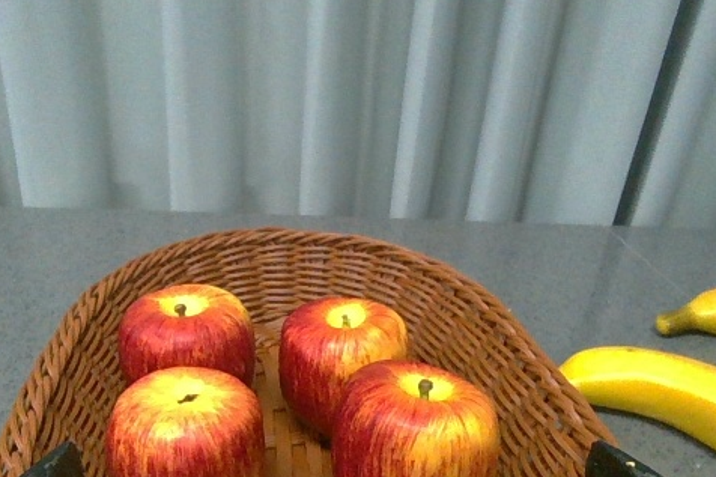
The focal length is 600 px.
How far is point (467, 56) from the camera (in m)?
0.597
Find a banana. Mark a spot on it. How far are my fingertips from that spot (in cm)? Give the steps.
Where the fingertips would meet: pixel (323, 451), depth ≈ 10.2 cm
Banana: pixel (697, 398), depth ≈ 32.9 cm
Ahead = object depth - fingertip depth = 32.9 - 10.2 = 22.7 cm
Right of the fingertips ≈ 22.7 cm
Down from the fingertips ≈ 1.9 cm
Straight-line distance = sqrt(ahead^2 + right^2 + down^2) = sqrt(22.7^2 + 22.7^2 + 1.9^2) = 32.2 cm
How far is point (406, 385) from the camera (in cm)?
24.8
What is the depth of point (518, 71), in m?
0.577
